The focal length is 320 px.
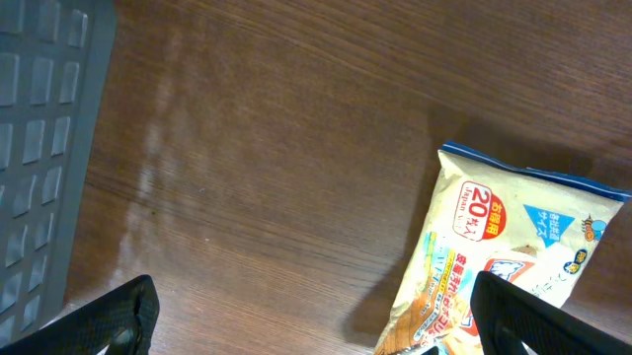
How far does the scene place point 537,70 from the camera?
234 millimetres

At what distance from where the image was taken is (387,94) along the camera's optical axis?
245 mm

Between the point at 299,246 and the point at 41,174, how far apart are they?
7.55 inches

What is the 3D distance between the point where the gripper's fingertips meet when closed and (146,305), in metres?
0.05

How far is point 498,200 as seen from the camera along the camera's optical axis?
21.7cm

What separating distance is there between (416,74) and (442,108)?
3.3 centimetres

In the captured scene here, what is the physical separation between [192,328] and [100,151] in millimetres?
180

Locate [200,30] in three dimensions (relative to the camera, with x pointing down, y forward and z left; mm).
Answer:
(-113, 243, 88)

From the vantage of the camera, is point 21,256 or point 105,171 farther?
point 105,171

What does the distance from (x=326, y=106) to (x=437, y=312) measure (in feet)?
0.59

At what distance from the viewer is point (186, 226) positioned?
0.28 m

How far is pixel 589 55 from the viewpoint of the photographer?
230mm

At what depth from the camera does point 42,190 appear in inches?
8.72

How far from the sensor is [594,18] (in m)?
0.23

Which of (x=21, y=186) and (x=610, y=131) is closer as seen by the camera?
(x=21, y=186)

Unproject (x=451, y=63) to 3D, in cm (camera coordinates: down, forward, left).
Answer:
(-8.5, 23.7, -10.0)

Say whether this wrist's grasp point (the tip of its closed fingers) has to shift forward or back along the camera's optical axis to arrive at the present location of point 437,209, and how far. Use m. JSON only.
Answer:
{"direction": "forward", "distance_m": 0.142}

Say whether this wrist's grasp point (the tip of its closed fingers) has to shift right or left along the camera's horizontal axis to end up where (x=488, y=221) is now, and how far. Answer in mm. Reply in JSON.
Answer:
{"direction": "right", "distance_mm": 117}

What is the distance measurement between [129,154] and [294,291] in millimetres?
183

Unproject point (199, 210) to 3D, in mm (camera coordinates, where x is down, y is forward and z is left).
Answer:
(27, 274, 100)

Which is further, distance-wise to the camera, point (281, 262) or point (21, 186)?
point (281, 262)

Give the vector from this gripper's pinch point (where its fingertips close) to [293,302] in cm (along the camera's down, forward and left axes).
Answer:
(7.7, 19.2, 2.0)

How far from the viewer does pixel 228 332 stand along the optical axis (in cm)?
29.8

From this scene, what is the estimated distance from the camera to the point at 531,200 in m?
0.21

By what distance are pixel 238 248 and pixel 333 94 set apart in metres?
0.15
